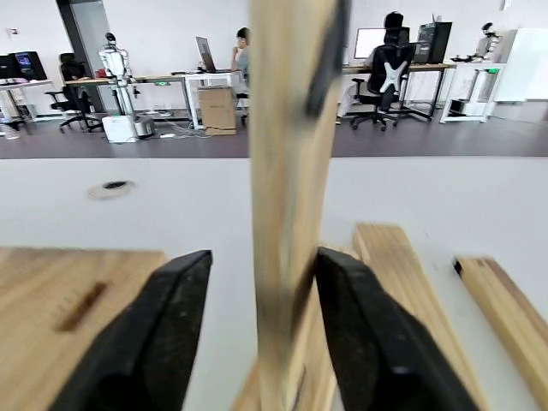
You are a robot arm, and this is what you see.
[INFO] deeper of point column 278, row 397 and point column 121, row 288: point column 121, row 288
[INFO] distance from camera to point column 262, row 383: 96 millimetres
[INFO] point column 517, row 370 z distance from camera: 135 millimetres
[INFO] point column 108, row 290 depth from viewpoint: 158 millimetres
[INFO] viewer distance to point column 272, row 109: 54 millimetres
